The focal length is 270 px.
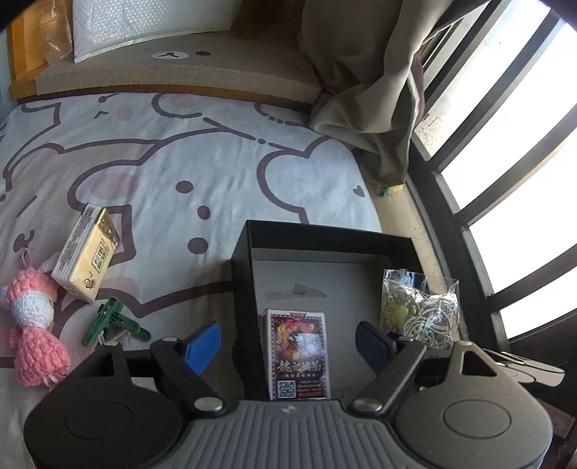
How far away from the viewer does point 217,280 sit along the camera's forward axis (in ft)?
0.809

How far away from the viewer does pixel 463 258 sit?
36.1 centimetres

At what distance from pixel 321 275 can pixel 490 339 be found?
289 millimetres

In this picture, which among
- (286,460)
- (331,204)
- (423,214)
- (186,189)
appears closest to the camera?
(286,460)

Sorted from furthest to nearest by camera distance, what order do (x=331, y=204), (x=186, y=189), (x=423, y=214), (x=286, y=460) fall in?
(x=423, y=214) > (x=331, y=204) > (x=186, y=189) > (x=286, y=460)

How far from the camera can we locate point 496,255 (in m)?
0.338

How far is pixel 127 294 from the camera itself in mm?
209

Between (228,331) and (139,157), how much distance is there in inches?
9.36

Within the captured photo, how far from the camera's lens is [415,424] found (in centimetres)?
5.0

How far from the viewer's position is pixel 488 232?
13.72 inches

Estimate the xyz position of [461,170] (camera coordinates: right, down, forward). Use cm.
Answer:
(28.2, -15.3, 35.5)

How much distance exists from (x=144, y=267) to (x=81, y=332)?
86 millimetres

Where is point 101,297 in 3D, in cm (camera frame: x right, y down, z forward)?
(-16.6, 2.9, 19.8)

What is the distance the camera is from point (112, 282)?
0.683 ft

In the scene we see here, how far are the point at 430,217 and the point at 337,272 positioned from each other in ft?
0.757

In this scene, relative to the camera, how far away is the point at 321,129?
1.394ft

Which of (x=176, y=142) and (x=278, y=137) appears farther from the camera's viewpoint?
(x=278, y=137)

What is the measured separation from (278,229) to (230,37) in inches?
20.07

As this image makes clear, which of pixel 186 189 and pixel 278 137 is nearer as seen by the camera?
pixel 186 189

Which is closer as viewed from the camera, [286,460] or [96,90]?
[286,460]

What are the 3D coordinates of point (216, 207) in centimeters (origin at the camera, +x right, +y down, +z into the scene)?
(-7.8, -6.2, 28.2)

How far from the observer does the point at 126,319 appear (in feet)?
0.640

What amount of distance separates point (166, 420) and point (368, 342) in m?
0.093
